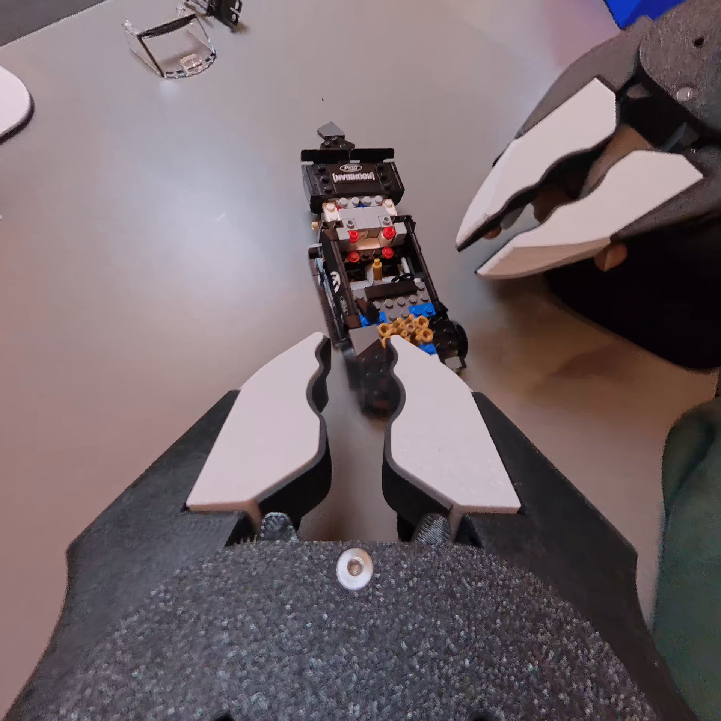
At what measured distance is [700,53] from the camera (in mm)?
128

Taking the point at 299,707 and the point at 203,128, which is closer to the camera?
the point at 299,707

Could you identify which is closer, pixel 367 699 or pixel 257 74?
pixel 367 699

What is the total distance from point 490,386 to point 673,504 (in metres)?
0.146

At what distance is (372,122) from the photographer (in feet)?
0.820

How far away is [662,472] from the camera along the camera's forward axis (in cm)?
21.8

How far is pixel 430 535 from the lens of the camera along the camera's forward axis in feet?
0.186

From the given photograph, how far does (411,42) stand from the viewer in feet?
0.948

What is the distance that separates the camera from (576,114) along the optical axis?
14.3 centimetres

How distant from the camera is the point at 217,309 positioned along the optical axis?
0.180 meters

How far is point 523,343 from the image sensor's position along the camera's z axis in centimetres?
22.3

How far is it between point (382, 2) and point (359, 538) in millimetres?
466

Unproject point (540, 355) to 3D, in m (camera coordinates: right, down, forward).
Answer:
(0.133, -0.004, 0.224)

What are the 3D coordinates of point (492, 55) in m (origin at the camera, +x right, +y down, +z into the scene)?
(0.137, -0.316, 0.313)

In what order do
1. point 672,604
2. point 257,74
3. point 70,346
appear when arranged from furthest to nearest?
1. point 257,74
2. point 672,604
3. point 70,346

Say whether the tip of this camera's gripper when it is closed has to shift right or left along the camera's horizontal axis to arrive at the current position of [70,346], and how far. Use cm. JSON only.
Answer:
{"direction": "left", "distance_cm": 15.0}

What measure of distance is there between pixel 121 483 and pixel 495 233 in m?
0.250

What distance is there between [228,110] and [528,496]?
0.295m

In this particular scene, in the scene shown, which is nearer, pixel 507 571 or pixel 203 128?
pixel 507 571

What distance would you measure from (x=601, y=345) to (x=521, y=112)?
0.242 metres

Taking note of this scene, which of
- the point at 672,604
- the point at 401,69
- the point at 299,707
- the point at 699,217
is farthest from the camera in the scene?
the point at 401,69

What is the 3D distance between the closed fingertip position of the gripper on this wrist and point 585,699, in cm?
12.1

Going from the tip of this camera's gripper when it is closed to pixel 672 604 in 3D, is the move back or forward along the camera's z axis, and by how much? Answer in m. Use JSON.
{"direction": "forward", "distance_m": 0.037}

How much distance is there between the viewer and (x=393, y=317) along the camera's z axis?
176mm

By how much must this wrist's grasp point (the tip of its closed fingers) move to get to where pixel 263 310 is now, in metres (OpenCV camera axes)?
(-0.058, -0.021, 0.043)

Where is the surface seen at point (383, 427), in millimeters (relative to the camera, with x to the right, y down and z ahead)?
(14, 40, 183)

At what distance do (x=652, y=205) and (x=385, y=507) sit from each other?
0.192 meters
